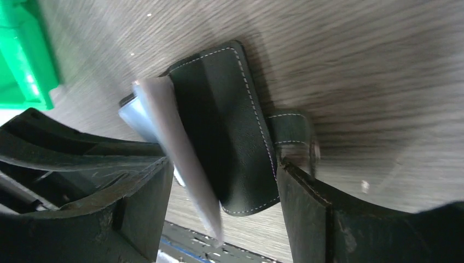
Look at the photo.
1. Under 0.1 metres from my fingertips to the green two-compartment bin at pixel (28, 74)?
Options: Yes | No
No
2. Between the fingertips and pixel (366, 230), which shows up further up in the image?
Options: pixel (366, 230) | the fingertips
the fingertips
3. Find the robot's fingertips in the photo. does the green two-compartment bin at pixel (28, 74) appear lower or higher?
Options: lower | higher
higher
